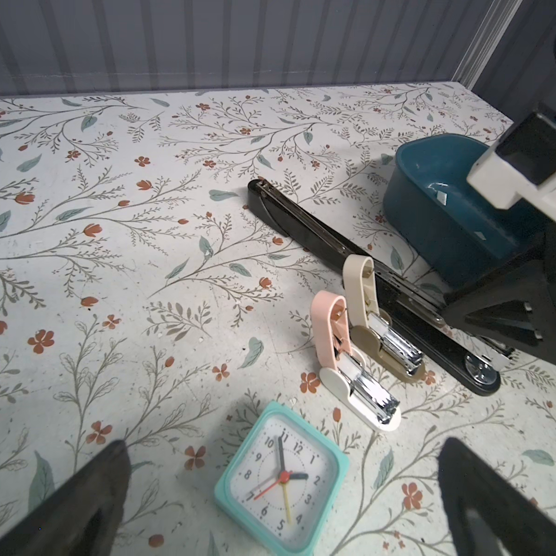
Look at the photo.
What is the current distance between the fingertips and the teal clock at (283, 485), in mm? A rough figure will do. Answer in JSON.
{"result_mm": 106}
